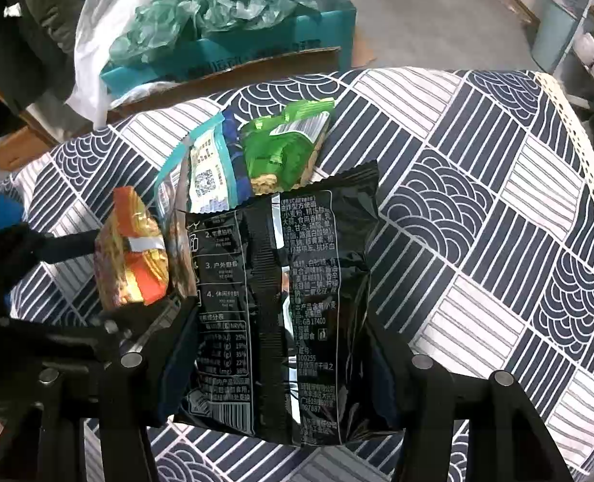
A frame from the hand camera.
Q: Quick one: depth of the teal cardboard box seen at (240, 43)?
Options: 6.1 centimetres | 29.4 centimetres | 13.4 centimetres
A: 29.4 centimetres
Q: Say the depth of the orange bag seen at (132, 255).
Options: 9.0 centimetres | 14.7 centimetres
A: 14.7 centimetres
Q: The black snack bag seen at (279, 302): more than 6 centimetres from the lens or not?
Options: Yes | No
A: Yes
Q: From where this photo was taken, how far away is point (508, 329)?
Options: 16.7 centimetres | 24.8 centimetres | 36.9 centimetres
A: 16.7 centimetres
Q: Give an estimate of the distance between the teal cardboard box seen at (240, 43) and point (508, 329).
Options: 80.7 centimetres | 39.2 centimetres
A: 39.2 centimetres
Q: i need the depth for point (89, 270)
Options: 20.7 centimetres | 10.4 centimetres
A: 20.7 centimetres
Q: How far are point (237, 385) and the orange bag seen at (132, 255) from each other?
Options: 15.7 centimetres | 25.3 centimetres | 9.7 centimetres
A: 9.7 centimetres
